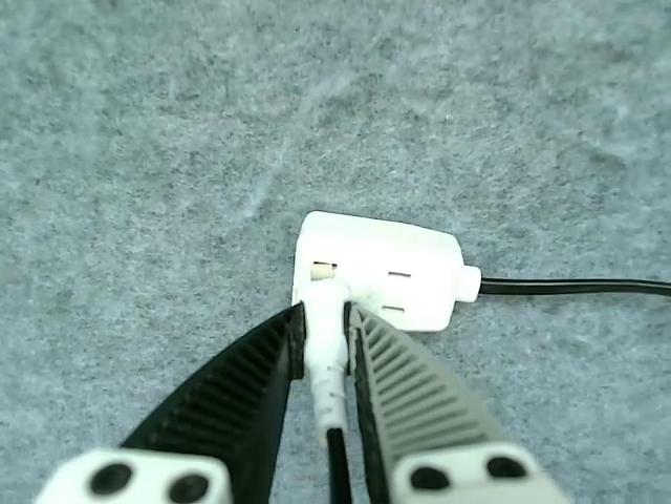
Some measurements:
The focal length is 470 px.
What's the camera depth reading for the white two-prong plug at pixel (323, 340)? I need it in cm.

Roughly 12.6 centimetres.

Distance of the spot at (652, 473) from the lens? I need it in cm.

Roughly 19.2 centimetres.

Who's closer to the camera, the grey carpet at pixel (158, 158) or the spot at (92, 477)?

The spot at (92, 477).

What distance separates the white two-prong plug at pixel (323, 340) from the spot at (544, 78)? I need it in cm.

Roughly 8.5 centimetres.

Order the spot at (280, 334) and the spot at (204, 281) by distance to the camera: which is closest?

The spot at (280, 334).

